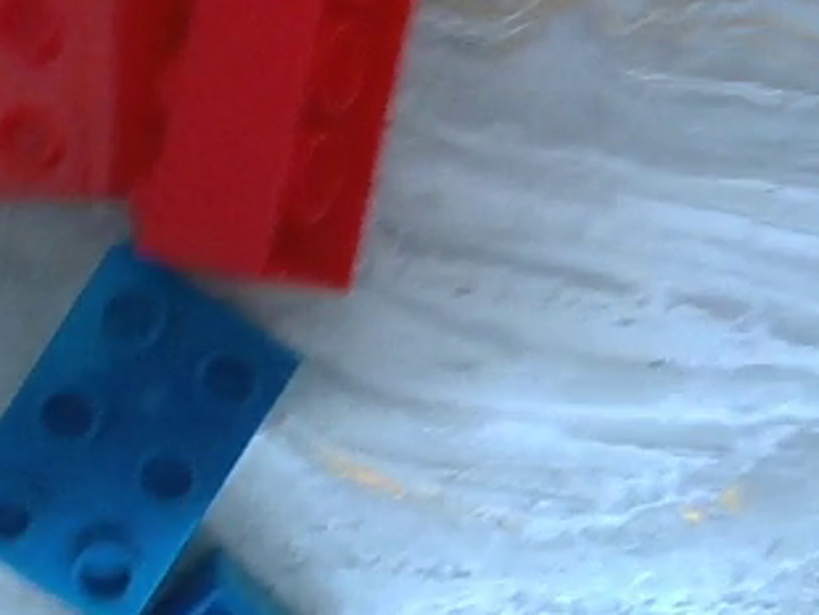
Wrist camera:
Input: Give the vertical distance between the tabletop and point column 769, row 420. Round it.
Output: about 0.00 m
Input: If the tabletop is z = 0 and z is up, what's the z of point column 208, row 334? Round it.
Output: about 0.02 m
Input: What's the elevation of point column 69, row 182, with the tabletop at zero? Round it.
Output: about 0.02 m
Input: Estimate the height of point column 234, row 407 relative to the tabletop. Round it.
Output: about 0.02 m
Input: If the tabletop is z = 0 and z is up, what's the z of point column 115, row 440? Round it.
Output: about 0.02 m
